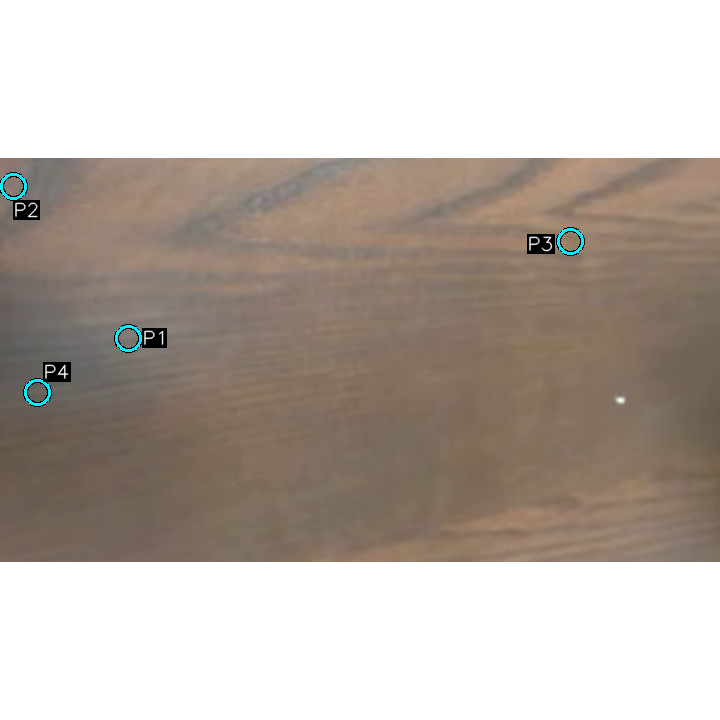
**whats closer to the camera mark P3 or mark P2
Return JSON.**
{"result": "mark P2"}

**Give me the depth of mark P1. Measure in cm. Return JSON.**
{"result_cm": 29.8}

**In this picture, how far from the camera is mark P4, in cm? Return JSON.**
{"result_cm": 29.1}

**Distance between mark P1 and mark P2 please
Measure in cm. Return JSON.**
{"result_cm": 7.5}

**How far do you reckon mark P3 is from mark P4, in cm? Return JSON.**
{"result_cm": 27.5}

